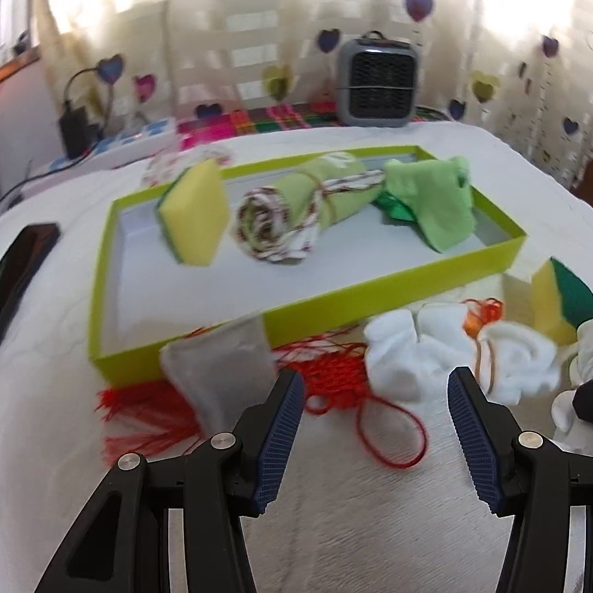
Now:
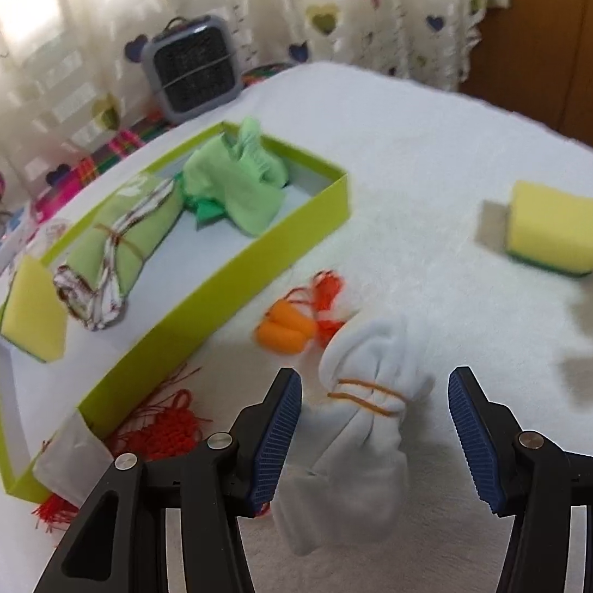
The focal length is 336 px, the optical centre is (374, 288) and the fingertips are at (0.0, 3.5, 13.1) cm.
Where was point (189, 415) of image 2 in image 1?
[362, 365]
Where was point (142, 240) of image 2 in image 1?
[340, 208]
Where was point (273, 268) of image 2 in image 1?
[448, 282]
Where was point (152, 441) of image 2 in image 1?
[317, 373]
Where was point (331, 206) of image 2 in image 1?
[501, 256]
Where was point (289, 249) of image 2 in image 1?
[464, 273]
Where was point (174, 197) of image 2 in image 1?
[378, 188]
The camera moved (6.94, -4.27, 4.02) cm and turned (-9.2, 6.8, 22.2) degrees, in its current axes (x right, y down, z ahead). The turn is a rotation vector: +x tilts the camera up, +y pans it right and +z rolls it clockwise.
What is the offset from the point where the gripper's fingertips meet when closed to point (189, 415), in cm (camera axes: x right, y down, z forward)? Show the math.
Match in image 1: (362, 365)
Lens distortion: too large to triangulate
Depth by eye ≈ 13.0 cm
Right of the camera ≈ -8.5 cm
Down from the camera ≈ 5.9 cm
From the fingertips = (right, down, depth) − fingertips = (-8.5, 5.9, 13.0) − (0.0, 3.5, 13.1) = (-8.5, 2.4, -0.1) cm
If I closed now, would that point be between the fingertips? no
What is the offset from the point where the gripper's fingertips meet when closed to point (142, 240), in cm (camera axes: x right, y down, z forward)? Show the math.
Match in image 1: (340, 208)
Lens distortion: too large to triangulate
Depth by eye ≈ 17.3 cm
Right of the camera ≈ -14.5 cm
Down from the camera ≈ -3.0 cm
From the fingertips = (right, down, depth) − fingertips = (-14.5, -3.0, 17.3) − (0.0, 3.5, 13.1) = (-14.5, -6.5, 4.2) cm
If I closed now, would that point be between the fingertips? no
